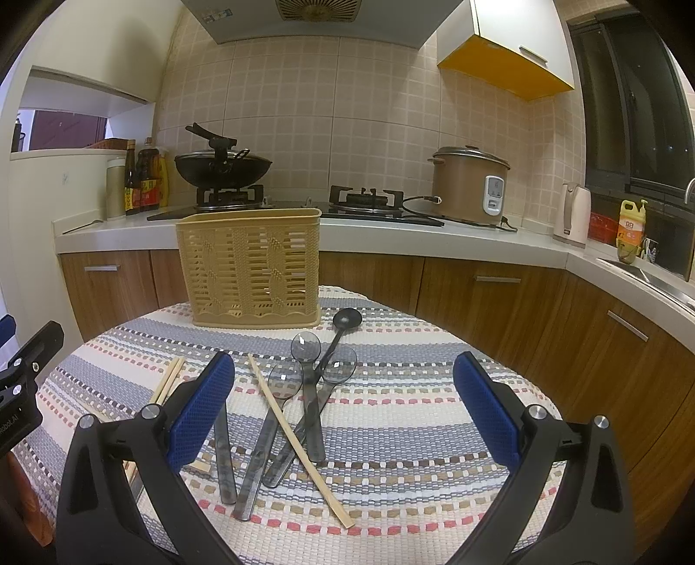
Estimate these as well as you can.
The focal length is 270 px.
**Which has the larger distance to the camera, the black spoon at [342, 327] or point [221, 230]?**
black spoon at [342, 327]

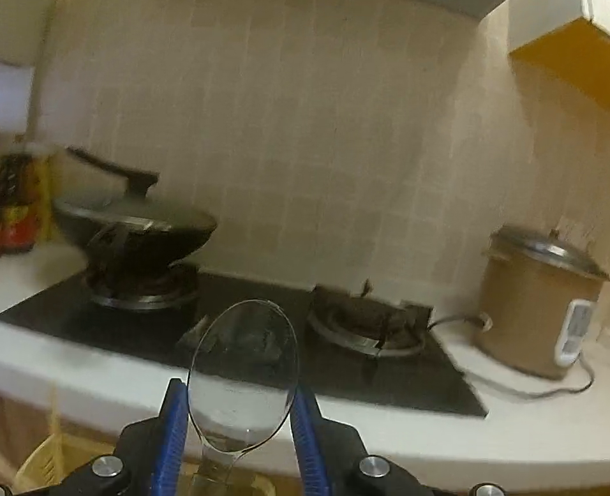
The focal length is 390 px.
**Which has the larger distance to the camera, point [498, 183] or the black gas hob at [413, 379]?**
point [498, 183]

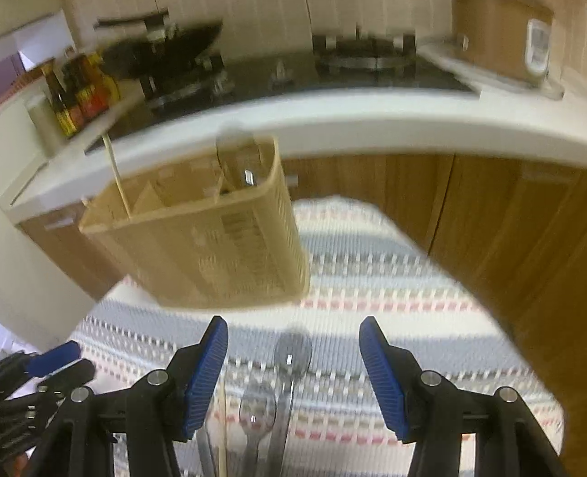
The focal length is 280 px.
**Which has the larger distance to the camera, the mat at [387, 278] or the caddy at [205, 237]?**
mat

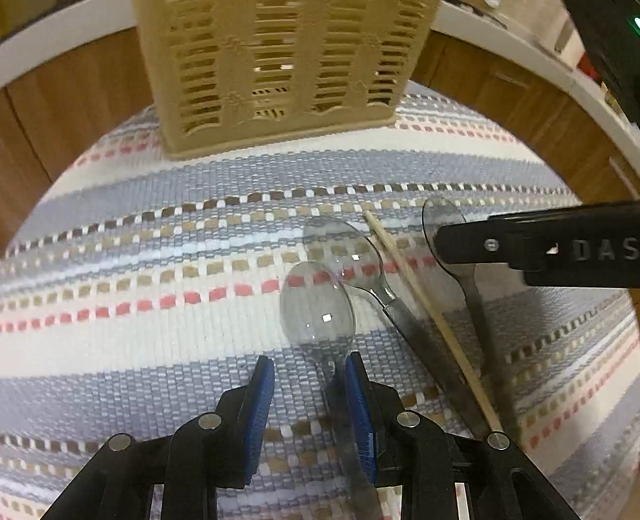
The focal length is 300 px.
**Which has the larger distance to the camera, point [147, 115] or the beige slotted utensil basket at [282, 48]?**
point [147, 115]

